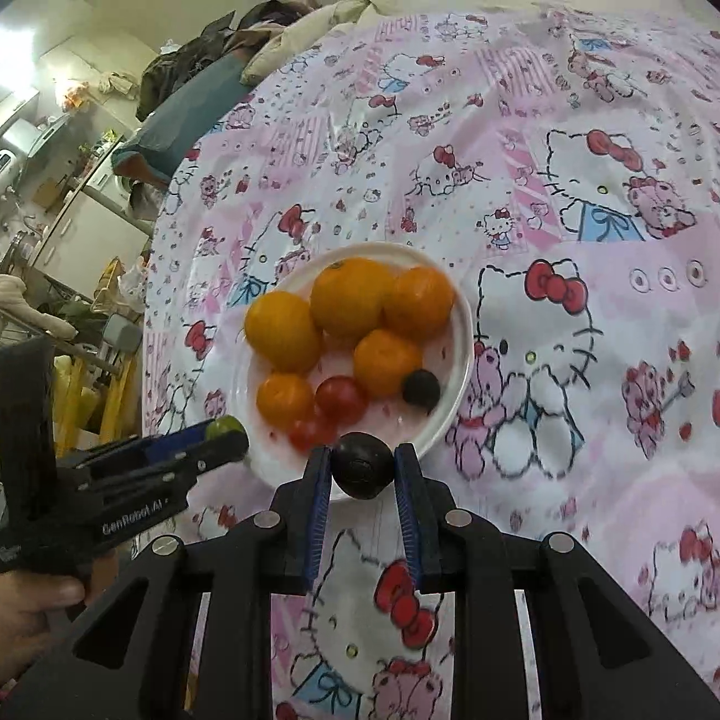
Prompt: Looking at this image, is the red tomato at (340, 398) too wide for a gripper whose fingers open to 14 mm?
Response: yes

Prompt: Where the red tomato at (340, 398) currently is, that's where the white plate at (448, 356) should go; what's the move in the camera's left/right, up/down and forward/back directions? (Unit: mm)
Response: left: 67 mm / down: 27 mm / forward: 12 mm

